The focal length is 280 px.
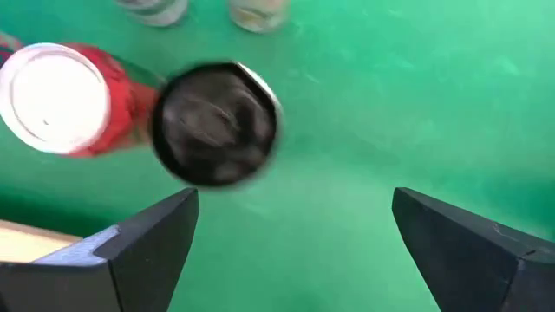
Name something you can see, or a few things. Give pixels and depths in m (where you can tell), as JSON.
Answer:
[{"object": "red can", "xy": [52, 100], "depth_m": 0.144}, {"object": "dark-topped can", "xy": [215, 121]}]

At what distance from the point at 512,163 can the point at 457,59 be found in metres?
0.129

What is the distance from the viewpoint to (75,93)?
0.474ft

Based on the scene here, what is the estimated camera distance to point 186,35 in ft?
0.891

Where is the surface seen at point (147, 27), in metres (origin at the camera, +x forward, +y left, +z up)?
(0.268, 0.123, 0.124)

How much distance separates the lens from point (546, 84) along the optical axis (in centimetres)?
29.4

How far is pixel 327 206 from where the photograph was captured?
11.69 inches

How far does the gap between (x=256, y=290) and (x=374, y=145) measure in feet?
0.657

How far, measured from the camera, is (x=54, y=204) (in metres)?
0.280

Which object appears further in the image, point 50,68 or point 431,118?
point 431,118

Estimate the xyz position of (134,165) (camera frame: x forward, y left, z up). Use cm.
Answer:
(28.2, 14.2, -0.9)

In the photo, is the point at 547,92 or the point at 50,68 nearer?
the point at 50,68

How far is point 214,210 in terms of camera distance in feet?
0.955

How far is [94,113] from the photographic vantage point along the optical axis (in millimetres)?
146

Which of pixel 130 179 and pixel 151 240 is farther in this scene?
pixel 130 179

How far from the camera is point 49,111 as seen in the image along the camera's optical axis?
0.145 m

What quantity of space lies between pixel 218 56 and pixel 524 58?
0.311 metres

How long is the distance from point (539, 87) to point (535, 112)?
26 mm
